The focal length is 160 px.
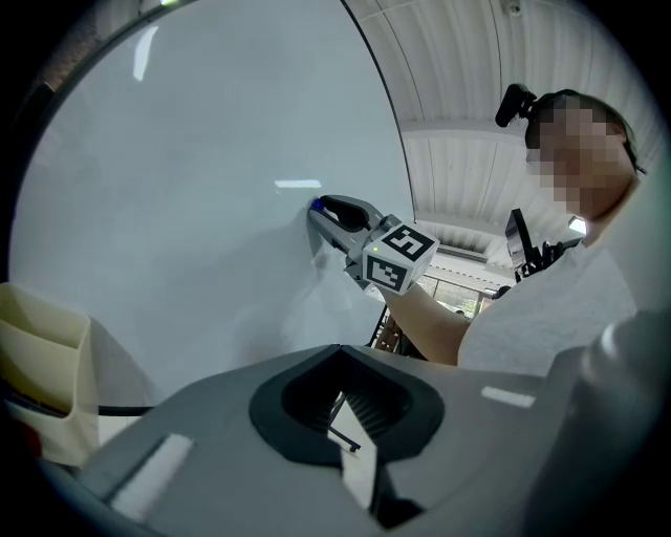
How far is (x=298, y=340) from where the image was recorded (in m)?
0.347

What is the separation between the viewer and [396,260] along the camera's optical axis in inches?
6.90

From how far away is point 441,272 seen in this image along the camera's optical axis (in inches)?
183.55

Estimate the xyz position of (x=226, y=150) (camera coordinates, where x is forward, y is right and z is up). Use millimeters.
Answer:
(136, -127, 136)

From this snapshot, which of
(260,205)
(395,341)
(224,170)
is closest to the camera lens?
(224,170)

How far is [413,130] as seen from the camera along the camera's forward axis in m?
1.171

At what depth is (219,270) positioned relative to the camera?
17.3cm

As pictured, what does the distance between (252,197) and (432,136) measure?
1838 mm

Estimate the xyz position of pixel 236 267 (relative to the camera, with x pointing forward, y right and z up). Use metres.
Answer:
(0.193, -0.136, -0.001)

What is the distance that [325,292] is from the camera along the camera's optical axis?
0.391 meters

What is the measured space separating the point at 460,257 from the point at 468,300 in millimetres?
2169

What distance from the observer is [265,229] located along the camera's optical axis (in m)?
0.217

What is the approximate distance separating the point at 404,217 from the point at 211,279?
87.0 centimetres

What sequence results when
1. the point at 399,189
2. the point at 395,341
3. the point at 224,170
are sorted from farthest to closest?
1. the point at 395,341
2. the point at 399,189
3. the point at 224,170

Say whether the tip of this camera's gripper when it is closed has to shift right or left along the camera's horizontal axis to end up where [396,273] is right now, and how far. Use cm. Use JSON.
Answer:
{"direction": "right", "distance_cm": 6.5}

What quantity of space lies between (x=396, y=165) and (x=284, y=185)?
0.559 m

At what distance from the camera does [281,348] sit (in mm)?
304

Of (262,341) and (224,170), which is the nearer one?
(224,170)

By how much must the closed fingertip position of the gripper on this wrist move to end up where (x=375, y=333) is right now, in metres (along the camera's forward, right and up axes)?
(0.855, 0.242, -0.371)

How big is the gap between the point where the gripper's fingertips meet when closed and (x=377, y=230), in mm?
170

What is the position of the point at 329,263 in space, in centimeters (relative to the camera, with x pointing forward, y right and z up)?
(37.4, -1.8, 0.9)

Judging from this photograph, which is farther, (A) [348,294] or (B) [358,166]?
(A) [348,294]

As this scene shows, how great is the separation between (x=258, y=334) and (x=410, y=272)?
0.259 metres

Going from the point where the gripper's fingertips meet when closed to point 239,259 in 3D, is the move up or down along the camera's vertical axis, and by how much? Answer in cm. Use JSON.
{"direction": "up", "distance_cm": 6.4}

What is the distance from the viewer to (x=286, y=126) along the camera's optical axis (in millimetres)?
184

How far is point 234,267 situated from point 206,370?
0.163 metres

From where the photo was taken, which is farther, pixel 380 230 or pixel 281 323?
pixel 281 323
